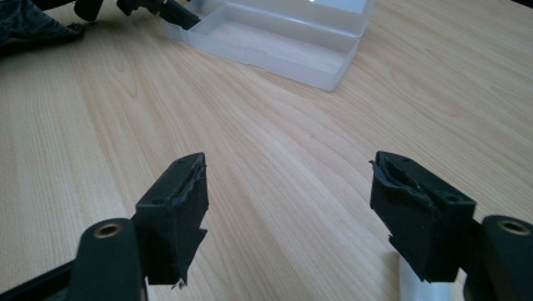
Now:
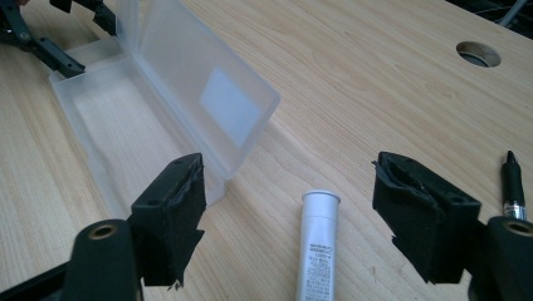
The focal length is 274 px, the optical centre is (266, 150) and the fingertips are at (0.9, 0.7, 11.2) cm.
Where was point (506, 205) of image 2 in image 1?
out of view
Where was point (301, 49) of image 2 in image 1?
[377, 67]
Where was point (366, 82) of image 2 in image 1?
[457, 106]
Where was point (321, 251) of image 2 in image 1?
out of view
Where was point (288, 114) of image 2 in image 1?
[369, 141]
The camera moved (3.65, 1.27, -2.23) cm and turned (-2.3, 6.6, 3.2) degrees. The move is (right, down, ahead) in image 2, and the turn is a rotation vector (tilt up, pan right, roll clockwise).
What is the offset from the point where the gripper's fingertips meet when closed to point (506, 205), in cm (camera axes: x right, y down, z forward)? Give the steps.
Same point in image 1: out of view, so can't triangulate
Depth ≈ 20.5 cm
Right of the camera ≈ 18.2 cm
Down from the camera ≈ 4.2 cm
From the fingertips = (right, down, depth) − fingertips = (18.2, 4.2, 20.5) − (0.9, 0.7, 11.2) = (17.3, 3.5, 9.3) cm
Between the fingers? no
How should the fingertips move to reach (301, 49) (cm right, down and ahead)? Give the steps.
Same point in image 1: (377, 67)
Lens distortion: small
With the camera's turn undone = (377, 67) rotated by (2.3, -6.6, -3.2) degrees = (338, 53)
Parallax in x = 338 − 301 = 37 px
Pixels from centre = 338 − 266 = 72 px
Depth = (focal length × move right − pixels from centre × move ahead) ÷ parallax = (274 × 3.65 − 72 × (-2.23)) ÷ 37 = (1000.1 − (-160.56)) ÷ 37 = 1160.66 ÷ 37 = 31.4 cm
Right of the camera = (x − centre x) × depth ÷ focal length = (301 − 266) × 31.4 ÷ 274 = 4.0 cm
Down from the camera = (y − centre y) × depth ÷ focal length = (49 − 150) × 31.4 ÷ 274 = -11.6 cm
From the fingertips = (right, down, depth) − fingertips = (4.0, -11.6, 31.4) − (0.9, 0.7, 11.2) = (3.1, -12.3, 20.2) cm
Between the fingers? no
